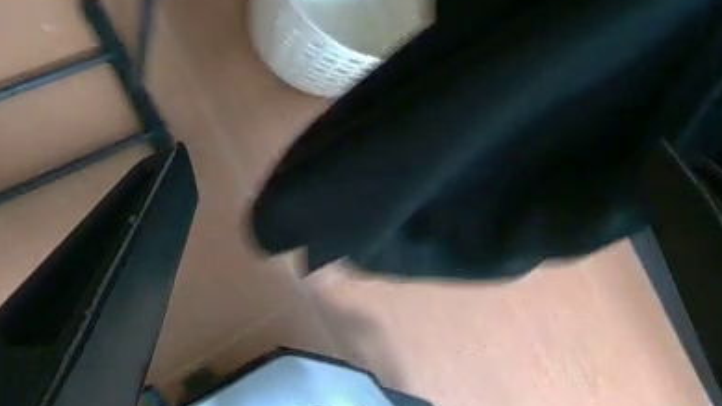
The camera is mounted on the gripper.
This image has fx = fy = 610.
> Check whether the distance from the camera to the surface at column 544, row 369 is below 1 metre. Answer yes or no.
No
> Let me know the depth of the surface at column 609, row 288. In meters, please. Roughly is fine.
About 1.5 metres
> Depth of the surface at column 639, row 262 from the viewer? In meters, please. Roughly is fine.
About 1.5 metres
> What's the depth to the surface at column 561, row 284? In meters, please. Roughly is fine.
About 1.4 metres
